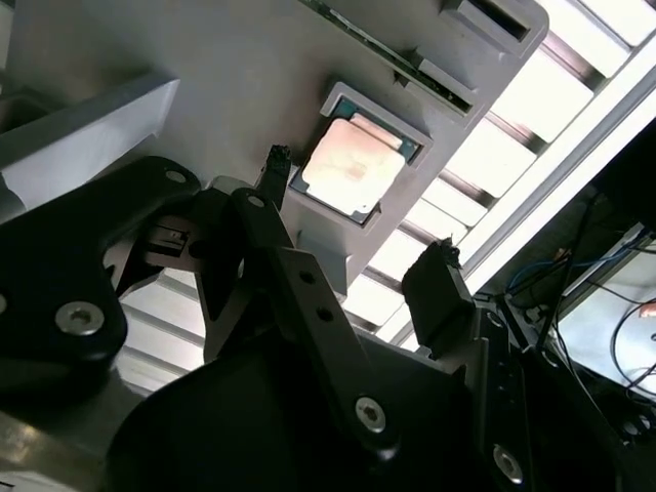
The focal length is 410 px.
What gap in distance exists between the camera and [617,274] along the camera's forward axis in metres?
1.124

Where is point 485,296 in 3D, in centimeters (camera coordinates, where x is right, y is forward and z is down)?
(46.5, 118.6, 15.4)

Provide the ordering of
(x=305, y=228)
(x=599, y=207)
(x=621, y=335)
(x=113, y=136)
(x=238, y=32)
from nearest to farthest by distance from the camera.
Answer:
(x=113, y=136)
(x=238, y=32)
(x=305, y=228)
(x=599, y=207)
(x=621, y=335)

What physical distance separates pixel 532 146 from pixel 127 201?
21.4cm

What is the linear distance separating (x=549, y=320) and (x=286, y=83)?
1030 millimetres

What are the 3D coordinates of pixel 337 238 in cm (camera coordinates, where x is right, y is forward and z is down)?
(0.7, 24.8, -0.4)

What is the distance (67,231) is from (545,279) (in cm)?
137.2

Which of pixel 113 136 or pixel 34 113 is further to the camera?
pixel 34 113

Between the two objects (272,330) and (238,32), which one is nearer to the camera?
(272,330)

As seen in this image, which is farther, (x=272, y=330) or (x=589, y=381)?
(x=589, y=381)

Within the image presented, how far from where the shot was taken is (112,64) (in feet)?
0.650

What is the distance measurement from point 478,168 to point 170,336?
0.796 ft

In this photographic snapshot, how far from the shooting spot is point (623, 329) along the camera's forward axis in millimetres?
1238

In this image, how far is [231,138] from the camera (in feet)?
0.710

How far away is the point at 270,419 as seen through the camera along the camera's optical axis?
6.3cm

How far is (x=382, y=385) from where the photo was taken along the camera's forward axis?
7.0cm

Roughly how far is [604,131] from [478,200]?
7.4cm

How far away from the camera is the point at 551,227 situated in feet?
3.977

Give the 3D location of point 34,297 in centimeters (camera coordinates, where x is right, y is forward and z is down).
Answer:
(-4.4, 6.1, 0.8)

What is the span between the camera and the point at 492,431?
0.237 ft

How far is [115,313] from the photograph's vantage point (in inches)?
2.54

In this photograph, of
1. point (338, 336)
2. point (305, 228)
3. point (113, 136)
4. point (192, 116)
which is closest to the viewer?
point (338, 336)

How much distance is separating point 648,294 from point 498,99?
50.81 inches
